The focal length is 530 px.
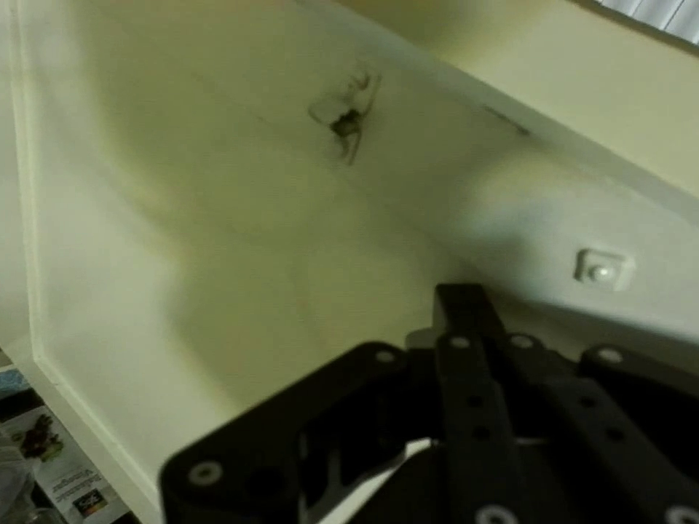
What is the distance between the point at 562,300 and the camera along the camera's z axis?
0.491 ft

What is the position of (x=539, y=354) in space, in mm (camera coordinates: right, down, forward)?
(43, 21, 121)

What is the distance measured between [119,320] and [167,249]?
0.086m

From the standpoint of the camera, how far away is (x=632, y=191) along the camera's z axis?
13.0cm

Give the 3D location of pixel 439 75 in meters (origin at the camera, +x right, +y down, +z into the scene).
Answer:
(0.025, -0.051, 0.147)

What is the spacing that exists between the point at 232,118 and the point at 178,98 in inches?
1.15

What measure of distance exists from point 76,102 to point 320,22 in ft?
0.487

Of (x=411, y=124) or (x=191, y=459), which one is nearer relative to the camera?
(x=191, y=459)

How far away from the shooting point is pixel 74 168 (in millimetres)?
276

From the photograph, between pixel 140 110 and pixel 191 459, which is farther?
pixel 140 110

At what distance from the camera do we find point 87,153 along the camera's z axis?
264 mm

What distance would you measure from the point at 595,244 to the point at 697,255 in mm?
23

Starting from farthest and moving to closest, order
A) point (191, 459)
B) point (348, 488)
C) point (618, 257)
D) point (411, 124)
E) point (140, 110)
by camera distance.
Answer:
1. point (140, 110)
2. point (411, 124)
3. point (618, 257)
4. point (348, 488)
5. point (191, 459)

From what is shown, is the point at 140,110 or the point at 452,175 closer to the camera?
the point at 452,175

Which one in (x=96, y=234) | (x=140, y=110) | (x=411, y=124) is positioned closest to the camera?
(x=411, y=124)

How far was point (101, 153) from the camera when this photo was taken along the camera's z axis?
0.257 m

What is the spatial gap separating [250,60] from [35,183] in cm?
19.0

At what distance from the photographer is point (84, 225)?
0.294 metres

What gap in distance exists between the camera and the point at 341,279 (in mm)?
199

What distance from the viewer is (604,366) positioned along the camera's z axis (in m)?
0.115

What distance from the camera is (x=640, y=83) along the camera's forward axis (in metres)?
0.124

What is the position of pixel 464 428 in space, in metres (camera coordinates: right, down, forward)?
(0.019, 0.028, 0.089)

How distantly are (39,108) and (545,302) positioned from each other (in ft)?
0.844
